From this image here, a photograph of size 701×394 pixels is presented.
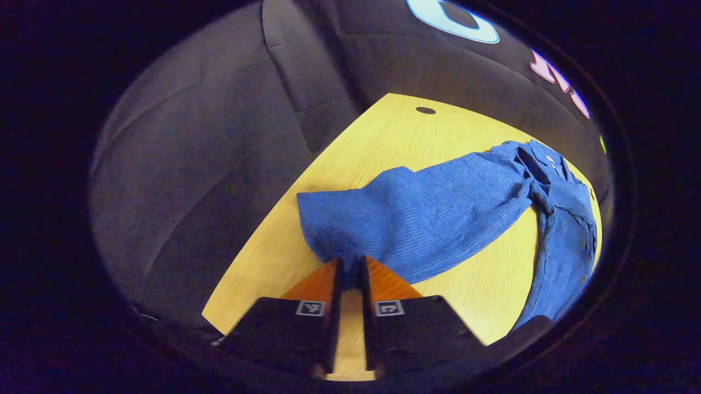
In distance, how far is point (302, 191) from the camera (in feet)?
0.74

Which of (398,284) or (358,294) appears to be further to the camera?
(358,294)

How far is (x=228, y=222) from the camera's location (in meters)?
0.58

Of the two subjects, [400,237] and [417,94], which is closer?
[400,237]

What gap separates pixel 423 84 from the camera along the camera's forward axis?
0.40 m

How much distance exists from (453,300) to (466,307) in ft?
0.07

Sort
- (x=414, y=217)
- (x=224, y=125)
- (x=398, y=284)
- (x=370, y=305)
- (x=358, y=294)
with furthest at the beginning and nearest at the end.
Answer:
1. (x=224, y=125)
2. (x=414, y=217)
3. (x=358, y=294)
4. (x=398, y=284)
5. (x=370, y=305)

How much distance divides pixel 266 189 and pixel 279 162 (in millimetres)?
134

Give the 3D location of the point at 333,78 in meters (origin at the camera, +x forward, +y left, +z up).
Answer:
(0.490, 0.057, 0.511)

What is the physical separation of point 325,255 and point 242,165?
1.828ft

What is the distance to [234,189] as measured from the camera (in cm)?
54.8

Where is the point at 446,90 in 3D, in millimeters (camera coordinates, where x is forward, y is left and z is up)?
(377, -304, 397)

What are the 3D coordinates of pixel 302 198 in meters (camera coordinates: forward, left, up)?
(0.203, 0.056, 0.004)

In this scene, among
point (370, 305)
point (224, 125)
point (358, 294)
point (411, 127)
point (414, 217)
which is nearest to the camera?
point (370, 305)

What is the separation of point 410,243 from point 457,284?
0.07m

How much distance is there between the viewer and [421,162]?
0.799 ft

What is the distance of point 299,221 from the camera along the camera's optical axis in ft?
0.64

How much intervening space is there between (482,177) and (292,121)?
0.64 metres

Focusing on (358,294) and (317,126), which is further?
(317,126)

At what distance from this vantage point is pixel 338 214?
7.38 inches

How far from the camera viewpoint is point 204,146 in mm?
385

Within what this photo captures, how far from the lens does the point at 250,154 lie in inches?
20.98

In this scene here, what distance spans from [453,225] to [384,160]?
0.14 metres
